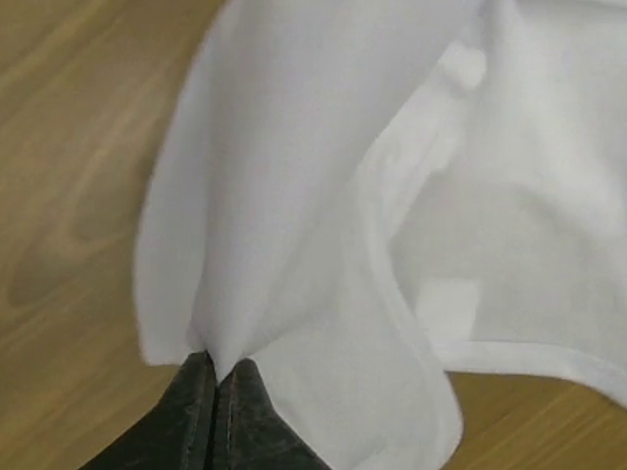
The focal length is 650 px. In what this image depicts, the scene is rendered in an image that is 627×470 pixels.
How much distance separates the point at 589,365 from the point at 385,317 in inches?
3.52

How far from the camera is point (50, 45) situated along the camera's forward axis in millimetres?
212

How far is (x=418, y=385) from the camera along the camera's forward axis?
24.6 cm

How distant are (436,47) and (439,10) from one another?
0.037 feet

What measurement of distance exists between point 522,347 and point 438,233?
0.059m

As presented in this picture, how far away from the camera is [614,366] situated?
10.31 inches

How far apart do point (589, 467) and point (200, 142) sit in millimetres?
210

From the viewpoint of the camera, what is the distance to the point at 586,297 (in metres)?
0.249

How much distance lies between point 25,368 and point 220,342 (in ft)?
0.447

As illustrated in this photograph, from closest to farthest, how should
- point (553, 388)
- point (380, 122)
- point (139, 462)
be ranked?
point (139, 462)
point (380, 122)
point (553, 388)

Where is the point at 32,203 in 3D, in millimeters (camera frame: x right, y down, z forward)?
(-99, -11, 221)

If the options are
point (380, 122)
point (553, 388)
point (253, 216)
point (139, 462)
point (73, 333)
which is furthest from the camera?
point (553, 388)

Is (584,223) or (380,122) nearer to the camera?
(380,122)

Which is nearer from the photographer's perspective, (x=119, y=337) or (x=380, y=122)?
(x=380, y=122)

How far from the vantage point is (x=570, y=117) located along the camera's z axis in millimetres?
229

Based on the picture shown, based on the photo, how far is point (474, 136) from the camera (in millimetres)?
227

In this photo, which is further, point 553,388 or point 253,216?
point 553,388

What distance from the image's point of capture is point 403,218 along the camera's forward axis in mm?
232

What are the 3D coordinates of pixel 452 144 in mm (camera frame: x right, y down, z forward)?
(46, -30, 226)

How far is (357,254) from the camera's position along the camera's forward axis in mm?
223

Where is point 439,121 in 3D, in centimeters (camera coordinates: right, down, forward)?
(4.1, -3.7, 22.3)

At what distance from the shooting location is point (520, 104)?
0.741 ft

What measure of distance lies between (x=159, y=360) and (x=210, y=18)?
12.4 centimetres
